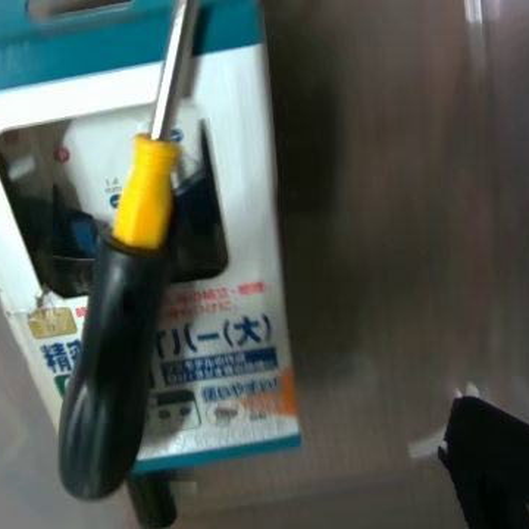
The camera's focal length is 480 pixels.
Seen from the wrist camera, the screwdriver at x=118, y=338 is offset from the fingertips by 0.022 m to the left.
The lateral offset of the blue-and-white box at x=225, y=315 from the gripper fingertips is 0.003 m to the right.
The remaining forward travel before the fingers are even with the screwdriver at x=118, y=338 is 0.023 m.
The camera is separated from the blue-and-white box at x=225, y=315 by 0.125 m.
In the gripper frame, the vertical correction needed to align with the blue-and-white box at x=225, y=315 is 0.006 m up.
